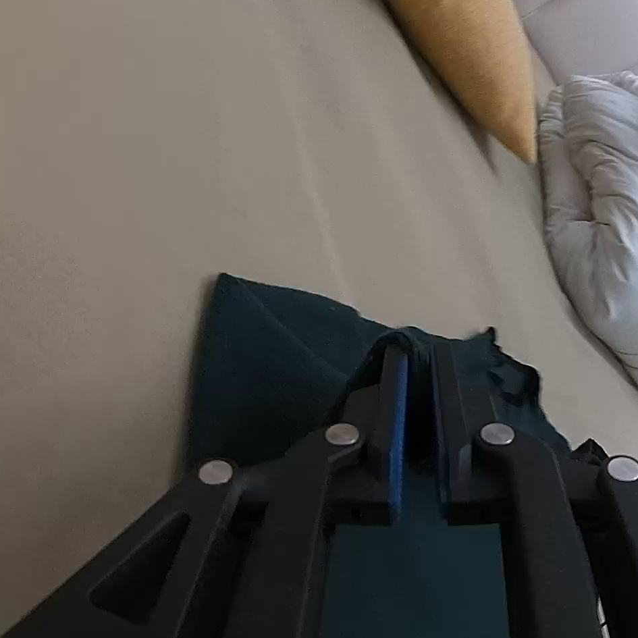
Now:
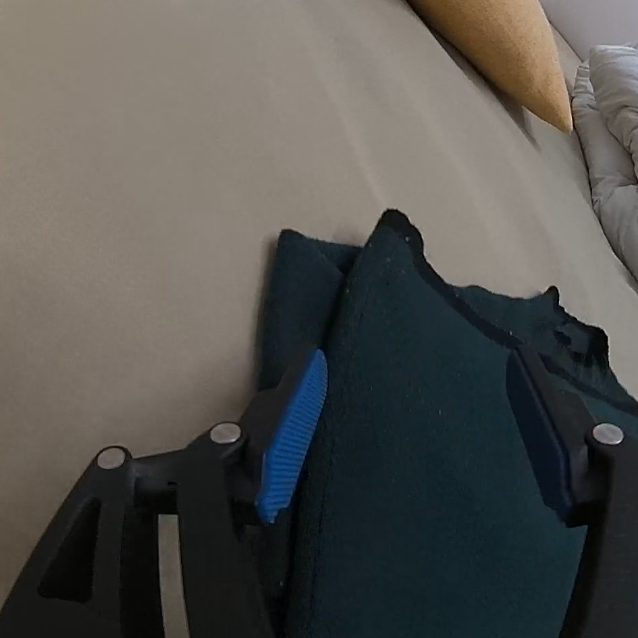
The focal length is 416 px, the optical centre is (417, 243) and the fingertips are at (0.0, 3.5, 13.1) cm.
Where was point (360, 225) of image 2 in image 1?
[300, 260]
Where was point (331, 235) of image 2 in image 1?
[270, 274]
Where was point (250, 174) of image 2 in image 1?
[195, 202]
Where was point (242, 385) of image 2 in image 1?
[175, 429]
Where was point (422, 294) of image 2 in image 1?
[354, 337]
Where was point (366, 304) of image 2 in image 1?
[297, 350]
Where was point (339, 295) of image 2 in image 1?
[273, 341]
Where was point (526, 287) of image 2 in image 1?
[464, 328]
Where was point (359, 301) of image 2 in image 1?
[290, 347]
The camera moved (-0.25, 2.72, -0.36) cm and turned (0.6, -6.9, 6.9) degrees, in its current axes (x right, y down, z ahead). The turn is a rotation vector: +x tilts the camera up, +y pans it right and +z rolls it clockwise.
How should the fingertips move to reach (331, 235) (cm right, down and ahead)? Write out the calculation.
Match in image 1: (270, 274)
Lens distortion: small
With the camera's turn undone = (270, 274) rotated by (-0.6, 6.9, -6.9) degrees = (329, 291)
Shift in y = 291 − 235 = 56 px
Pixels from centre = 291 − 243 = 48 px
Depth = (focal length × move down − pixels from centre × move ahead) / shift = (416 × 2.72 − 48 × (-0.36)) / 56 = (1131.52 − (-17.28)) / 56 = 1148.8 / 56 = 20.5 cm
Right of the camera = (x − centre x) × depth / focal length = (331 − 417) × 20.5 / 416 = -4.2 cm
Down from the camera = (y − centre y) × depth / focal length = (235 − 243) × 20.5 / 416 = -0.4 cm
From the fingertips = (right, down, depth) − fingertips = (-4.2, -0.4, 20.5) − (0.0, 3.5, 13.1) = (-4.2, -3.9, 7.4) cm
If I closed now, would that point be between the fingertips? no
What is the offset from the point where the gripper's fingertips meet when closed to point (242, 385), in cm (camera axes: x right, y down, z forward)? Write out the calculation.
Match in image 1: (175, 429)
Lens distortion: too large to triangulate
Depth by eye ≈ 13.8 cm
Right of the camera ≈ -6.5 cm
Down from the camera ≈ 5.3 cm
From the fingertips = (right, down, depth) − fingertips = (-6.5, 5.3, 13.8) − (0.0, 3.5, 13.1) = (-6.5, 1.8, 0.7) cm
If I closed now, would that point be between the fingertips? no
